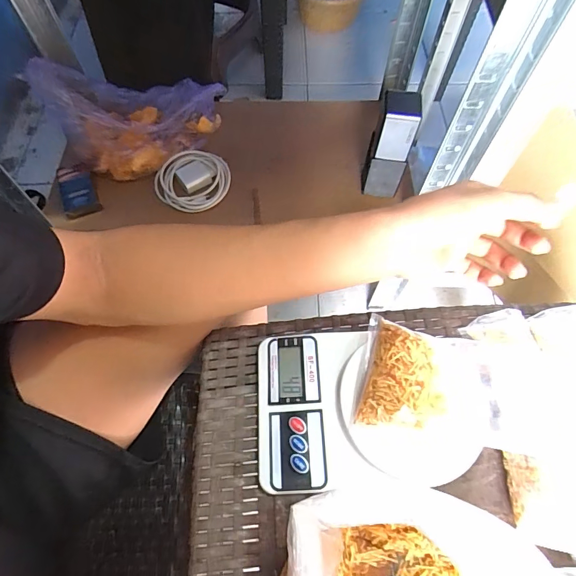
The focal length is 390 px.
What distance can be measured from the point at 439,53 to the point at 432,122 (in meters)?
0.137

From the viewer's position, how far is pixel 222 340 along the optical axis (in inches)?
14.78

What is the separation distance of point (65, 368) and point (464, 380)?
344mm

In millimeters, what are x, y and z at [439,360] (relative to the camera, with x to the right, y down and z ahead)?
(121, 58, 312)

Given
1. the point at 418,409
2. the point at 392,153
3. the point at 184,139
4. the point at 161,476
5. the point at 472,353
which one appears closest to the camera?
the point at 418,409

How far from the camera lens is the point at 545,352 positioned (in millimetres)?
359

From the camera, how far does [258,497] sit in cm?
31.6

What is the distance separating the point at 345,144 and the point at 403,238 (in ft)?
1.758

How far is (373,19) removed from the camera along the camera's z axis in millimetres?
1336

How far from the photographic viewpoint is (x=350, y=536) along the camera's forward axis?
292 mm

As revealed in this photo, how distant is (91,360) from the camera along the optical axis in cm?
35.6

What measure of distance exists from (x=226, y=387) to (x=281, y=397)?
0.055 meters

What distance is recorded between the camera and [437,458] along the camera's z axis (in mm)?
299

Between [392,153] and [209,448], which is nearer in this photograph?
[209,448]

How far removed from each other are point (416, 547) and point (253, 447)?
0.143m

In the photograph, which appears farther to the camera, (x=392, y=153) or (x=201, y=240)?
(x=392, y=153)

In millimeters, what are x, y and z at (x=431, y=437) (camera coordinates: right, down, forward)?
(110, 114, 300)

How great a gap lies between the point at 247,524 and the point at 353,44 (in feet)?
5.324

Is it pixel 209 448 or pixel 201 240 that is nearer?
pixel 201 240

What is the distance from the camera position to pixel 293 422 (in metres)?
0.323

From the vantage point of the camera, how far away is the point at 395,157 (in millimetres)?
552

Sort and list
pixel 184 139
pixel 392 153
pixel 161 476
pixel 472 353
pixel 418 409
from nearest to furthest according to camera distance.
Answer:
pixel 418 409 → pixel 472 353 → pixel 161 476 → pixel 392 153 → pixel 184 139

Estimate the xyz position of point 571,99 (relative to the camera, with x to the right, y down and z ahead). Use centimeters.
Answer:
(26.3, -17.5, 36.3)
